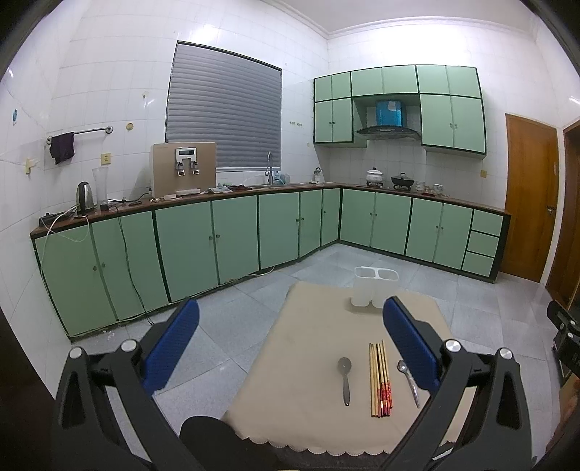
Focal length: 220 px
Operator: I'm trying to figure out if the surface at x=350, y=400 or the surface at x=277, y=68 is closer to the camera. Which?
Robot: the surface at x=350, y=400
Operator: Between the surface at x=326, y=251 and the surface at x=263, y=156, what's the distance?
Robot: 1.36 m
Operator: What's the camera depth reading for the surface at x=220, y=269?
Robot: 1.70 m
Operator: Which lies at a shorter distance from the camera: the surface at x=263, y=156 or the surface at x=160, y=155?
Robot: the surface at x=160, y=155
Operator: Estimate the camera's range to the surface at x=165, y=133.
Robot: 1.55 m
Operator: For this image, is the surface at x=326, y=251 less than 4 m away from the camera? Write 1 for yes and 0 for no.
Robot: 1
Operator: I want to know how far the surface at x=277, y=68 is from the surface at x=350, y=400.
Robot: 3.12 m
